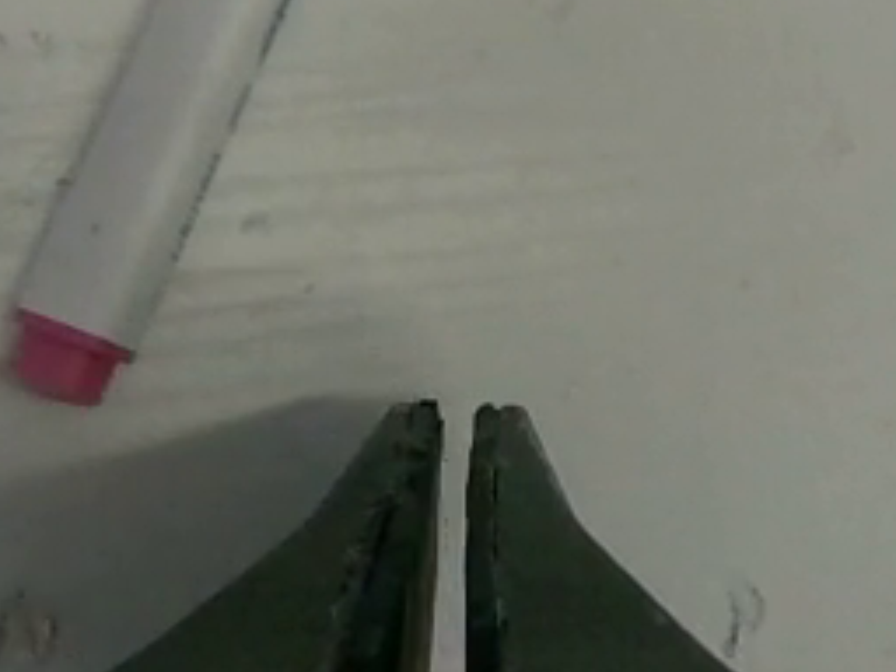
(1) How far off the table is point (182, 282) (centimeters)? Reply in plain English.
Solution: Its height is 0.0 cm.
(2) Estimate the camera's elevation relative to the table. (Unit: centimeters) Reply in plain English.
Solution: It's 15.1 cm up.
